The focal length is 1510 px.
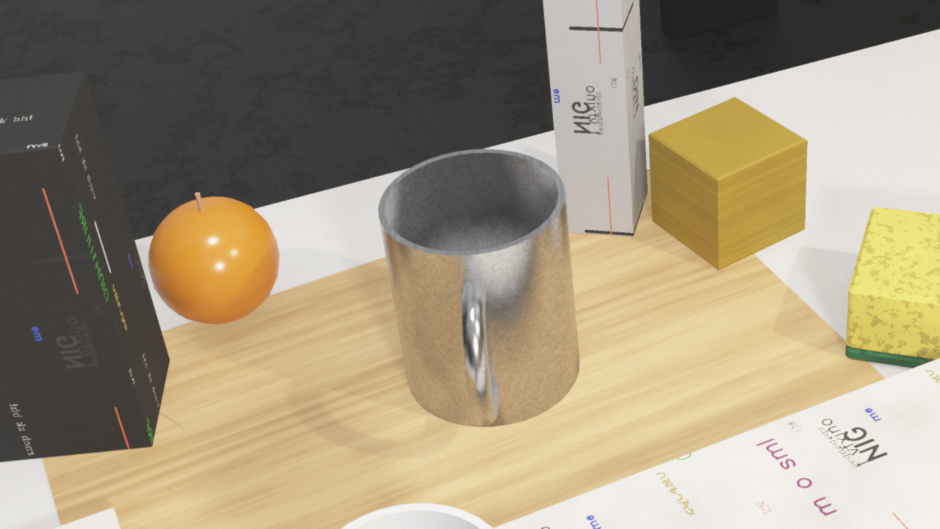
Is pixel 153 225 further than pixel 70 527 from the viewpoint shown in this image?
Yes

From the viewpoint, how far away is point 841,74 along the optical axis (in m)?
0.894

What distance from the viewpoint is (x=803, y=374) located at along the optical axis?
26.93 inches

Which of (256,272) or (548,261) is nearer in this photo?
(548,261)

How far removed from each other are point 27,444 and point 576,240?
0.291 m

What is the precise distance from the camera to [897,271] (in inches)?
26.43

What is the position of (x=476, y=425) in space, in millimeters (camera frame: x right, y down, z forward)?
(3, 73, 679)

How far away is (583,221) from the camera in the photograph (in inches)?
30.88

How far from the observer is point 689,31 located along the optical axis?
88.25 inches

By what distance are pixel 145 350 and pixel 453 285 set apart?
16.0 cm

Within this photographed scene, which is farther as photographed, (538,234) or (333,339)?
(333,339)

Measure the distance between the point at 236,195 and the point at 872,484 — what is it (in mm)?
1521

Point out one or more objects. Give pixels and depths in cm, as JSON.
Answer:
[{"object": "mug", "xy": [482, 285], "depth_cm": 63.0}]

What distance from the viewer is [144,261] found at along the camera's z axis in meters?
0.815

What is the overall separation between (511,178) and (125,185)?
58.31 inches

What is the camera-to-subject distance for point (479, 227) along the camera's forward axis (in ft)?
2.327

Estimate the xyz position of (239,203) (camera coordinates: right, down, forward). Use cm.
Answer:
(-11.4, -3.0, 74.9)

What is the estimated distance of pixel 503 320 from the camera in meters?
0.644
